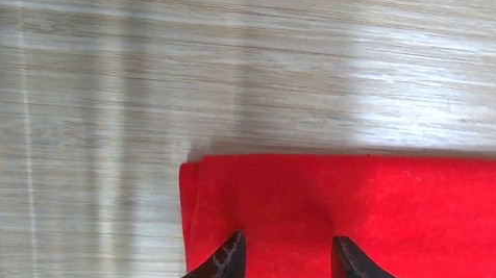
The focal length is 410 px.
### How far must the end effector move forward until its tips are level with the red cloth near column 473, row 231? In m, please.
0.009m.

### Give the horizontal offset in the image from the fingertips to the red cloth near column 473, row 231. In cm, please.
7.2cm to the right.

